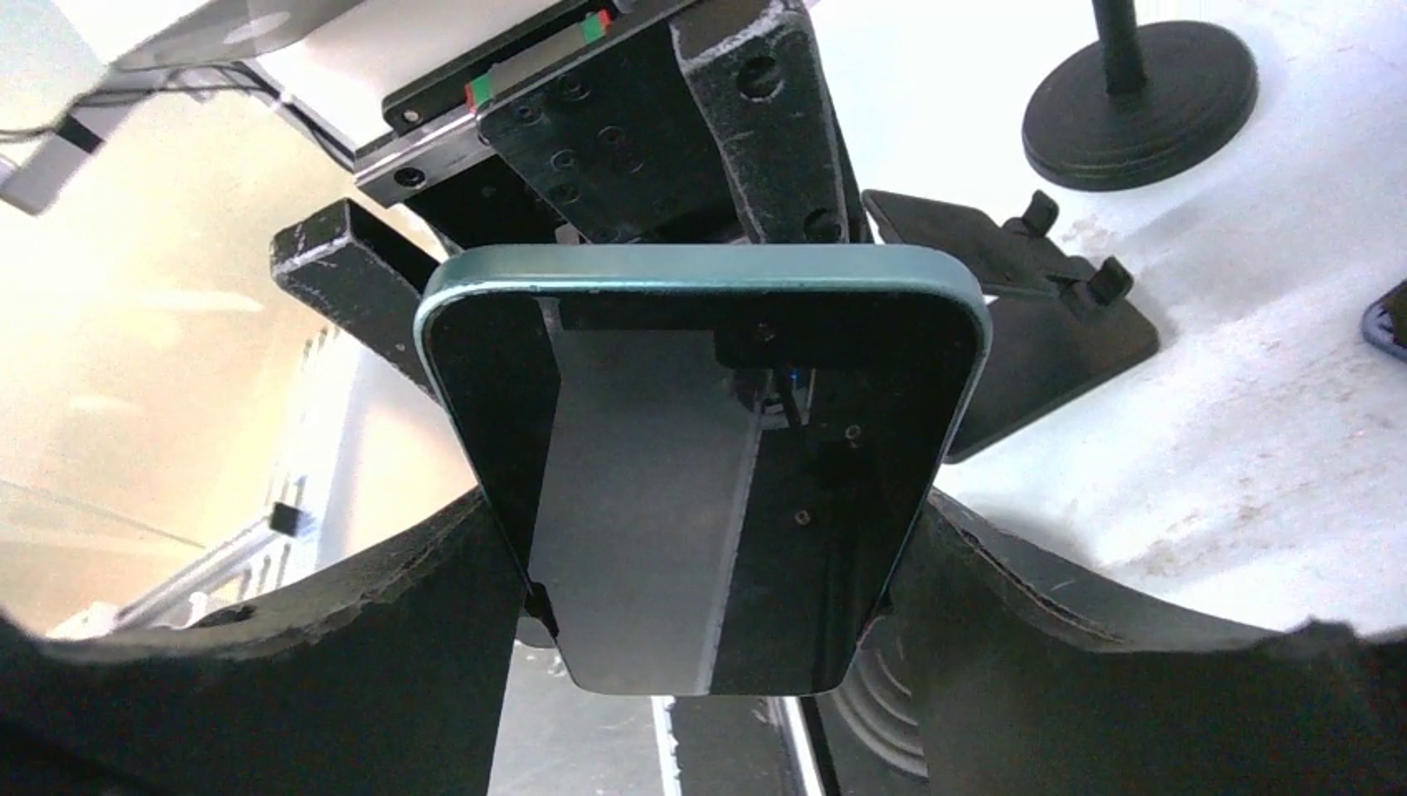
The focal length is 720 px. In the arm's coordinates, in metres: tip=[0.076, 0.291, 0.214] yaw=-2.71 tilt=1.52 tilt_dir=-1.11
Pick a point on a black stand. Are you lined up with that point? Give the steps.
Black stand: pixel (1140, 106)
Going straight down, the gripper lands at: (990, 695)
Error right in the image ≈ 0.148 m
Error up in the image ≈ 0.274 m
Image right, in the arm's axes = (cos(yaw), sin(yaw)) = (cos(-2.71), sin(-2.71)) = (-0.908, -0.418)
Image up, in the arm's axes = (-sin(yaw), cos(yaw)) = (0.418, -0.908)
Move = error right × image right + error up × image up = 0.148 × (-0.908, -0.418) + 0.274 × (0.418, -0.908) = (-0.020, -0.311) m
Target = tip + move = (0.076, 0.291) + (-0.020, -0.311) = (0.056, -0.020) m
Distance to move = √((-0.020)² + (-0.311)²) = 0.312 m
Lined up (within 0.02 m)? 0.312 ≥ 0.02, so no
